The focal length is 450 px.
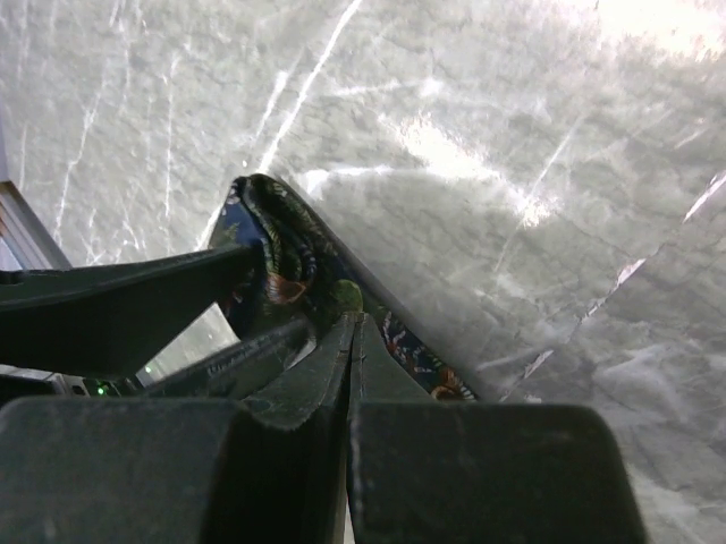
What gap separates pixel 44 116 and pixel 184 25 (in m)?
0.230

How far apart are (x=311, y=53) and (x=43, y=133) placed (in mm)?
328

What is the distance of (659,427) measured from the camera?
0.424 ft

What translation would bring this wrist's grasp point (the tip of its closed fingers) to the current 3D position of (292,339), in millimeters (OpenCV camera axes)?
(-23, 6, 8)

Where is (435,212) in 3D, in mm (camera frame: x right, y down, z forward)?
(22, -20, 156)

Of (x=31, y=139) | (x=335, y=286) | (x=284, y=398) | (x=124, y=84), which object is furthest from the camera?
(x=31, y=139)

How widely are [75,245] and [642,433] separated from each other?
45.0 centimetres

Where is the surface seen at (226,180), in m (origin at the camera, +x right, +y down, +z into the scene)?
(-0.075, -0.046, 0.229)

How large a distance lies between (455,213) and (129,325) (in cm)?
12.4

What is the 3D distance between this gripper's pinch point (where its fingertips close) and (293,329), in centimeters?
2.4

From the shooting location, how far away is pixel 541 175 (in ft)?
0.427

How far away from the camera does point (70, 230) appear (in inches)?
15.72

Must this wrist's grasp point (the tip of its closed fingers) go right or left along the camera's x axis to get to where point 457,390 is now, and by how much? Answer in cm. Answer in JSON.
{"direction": "right", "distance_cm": 3.6}

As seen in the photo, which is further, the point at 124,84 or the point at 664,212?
the point at 124,84

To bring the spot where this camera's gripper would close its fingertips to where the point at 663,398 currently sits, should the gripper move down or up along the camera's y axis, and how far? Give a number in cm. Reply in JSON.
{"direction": "down", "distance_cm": 1.8}

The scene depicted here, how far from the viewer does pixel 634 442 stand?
0.443 feet

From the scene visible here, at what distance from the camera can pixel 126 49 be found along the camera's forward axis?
0.832 feet

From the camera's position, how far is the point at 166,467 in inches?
1.21

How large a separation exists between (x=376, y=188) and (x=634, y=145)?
0.087m

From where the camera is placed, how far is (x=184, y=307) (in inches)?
6.90

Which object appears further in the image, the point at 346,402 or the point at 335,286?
the point at 335,286

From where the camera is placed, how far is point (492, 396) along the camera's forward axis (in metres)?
0.163

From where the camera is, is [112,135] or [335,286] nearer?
[335,286]

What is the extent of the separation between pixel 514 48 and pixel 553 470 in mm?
125

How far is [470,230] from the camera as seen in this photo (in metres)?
0.150

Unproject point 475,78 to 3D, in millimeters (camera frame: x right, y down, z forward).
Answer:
(32, -58, 134)

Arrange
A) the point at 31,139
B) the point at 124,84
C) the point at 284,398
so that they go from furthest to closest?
1. the point at 31,139
2. the point at 124,84
3. the point at 284,398
